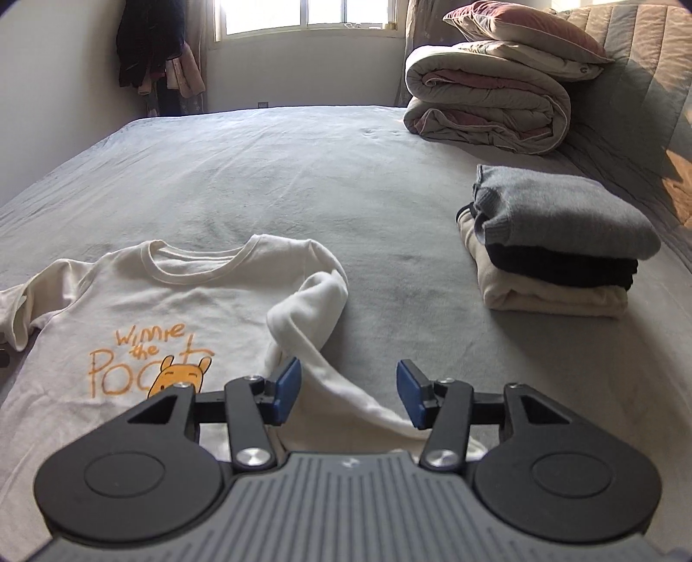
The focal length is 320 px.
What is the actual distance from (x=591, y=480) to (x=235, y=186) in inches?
23.06

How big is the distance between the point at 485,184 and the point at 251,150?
0.597 metres

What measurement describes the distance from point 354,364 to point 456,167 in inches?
20.59

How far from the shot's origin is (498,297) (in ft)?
0.946

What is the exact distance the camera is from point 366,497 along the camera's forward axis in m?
0.048

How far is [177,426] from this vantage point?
0.066m

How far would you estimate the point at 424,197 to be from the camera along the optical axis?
0.486 m

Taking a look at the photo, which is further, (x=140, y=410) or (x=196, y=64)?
(x=196, y=64)

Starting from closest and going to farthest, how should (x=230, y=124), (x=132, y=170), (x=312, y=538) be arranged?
(x=312, y=538), (x=132, y=170), (x=230, y=124)

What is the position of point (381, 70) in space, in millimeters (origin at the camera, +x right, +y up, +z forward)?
(243, 1560, 1925)

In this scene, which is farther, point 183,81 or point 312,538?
point 183,81

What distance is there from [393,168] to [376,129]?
35.0 centimetres

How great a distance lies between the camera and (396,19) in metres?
1.663

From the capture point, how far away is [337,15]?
1.784 m

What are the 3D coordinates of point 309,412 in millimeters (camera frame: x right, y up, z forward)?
(-24, -78, 189)

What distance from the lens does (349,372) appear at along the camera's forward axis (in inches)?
9.56

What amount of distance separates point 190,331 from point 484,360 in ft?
0.857

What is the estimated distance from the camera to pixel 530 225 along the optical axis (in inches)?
9.12

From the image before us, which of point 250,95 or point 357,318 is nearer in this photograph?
point 357,318

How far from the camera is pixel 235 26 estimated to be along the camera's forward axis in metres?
1.813

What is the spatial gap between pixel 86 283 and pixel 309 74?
7.537ft

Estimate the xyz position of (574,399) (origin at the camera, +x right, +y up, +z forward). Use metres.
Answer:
(0.193, -0.095, 0.211)

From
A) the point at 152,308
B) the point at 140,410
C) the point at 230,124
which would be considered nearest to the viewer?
the point at 140,410
